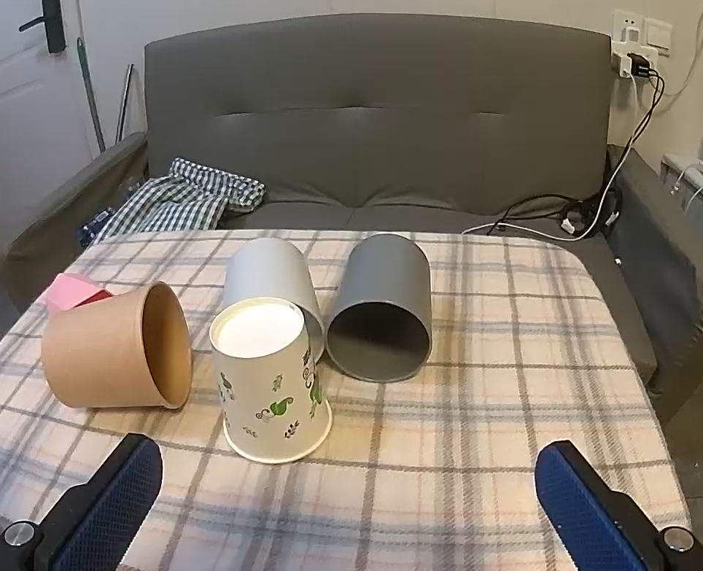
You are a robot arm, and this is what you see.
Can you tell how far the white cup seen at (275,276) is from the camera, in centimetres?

It's about 30.0 centimetres away.

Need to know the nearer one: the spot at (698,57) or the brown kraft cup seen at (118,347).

The brown kraft cup seen at (118,347).

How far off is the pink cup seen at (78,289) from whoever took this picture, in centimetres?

Depth: 31.5 centimetres.

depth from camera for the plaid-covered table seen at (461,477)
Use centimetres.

It's 23.6 centimetres away.

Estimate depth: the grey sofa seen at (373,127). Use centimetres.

About 95.0 centimetres.

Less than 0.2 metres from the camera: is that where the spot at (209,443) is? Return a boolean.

false

